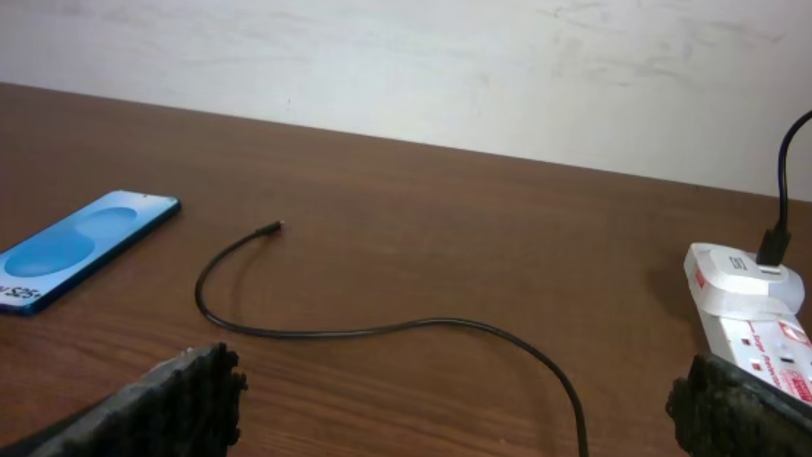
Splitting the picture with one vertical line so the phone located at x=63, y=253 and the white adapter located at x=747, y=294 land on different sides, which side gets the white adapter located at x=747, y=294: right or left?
right

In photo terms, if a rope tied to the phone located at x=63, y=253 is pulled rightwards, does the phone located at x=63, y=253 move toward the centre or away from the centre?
toward the centre

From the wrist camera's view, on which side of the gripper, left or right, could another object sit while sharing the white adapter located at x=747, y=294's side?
right

